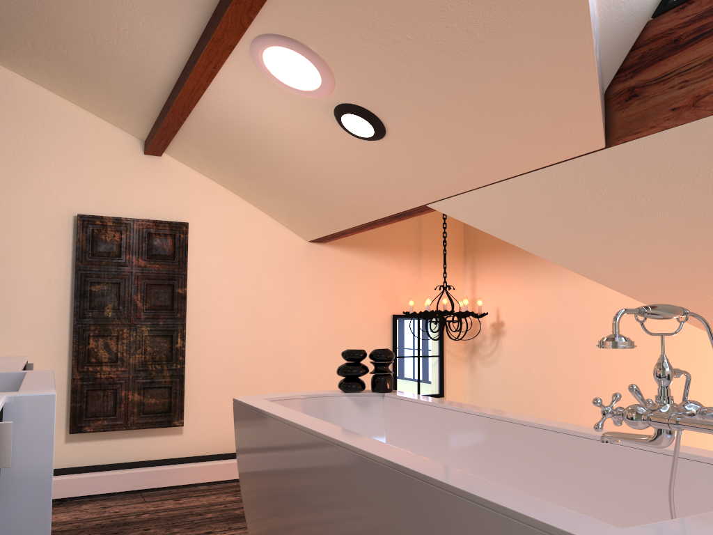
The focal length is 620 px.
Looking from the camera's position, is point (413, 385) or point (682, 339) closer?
point (682, 339)

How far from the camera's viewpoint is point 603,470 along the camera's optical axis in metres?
1.77

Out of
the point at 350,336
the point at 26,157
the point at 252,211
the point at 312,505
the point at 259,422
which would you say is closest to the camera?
the point at 312,505

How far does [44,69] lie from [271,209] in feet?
4.94

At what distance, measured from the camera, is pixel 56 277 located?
3.61 meters

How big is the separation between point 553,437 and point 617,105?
1.09m

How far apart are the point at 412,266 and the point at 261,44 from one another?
2.60 meters

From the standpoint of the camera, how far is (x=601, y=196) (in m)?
2.16

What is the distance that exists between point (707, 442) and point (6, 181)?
13.2 ft

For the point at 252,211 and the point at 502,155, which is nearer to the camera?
the point at 502,155

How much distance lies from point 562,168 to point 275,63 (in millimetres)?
1176

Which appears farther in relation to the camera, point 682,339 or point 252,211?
point 252,211

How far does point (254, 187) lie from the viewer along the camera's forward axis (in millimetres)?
3850

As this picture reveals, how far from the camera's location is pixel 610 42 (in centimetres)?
190

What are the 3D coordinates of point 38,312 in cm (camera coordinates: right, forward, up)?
(-183, 356, -12)

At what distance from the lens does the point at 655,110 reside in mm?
1877

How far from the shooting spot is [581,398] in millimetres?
3814

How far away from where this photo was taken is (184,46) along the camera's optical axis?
261 cm

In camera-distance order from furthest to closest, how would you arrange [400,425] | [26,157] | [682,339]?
1. [26,157]
2. [682,339]
3. [400,425]

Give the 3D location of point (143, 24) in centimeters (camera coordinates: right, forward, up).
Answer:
(-89, 258, 112)

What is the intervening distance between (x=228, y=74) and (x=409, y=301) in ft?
7.35

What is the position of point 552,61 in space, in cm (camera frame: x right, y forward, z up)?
(58, 182, 68)

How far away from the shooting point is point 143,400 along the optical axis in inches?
148
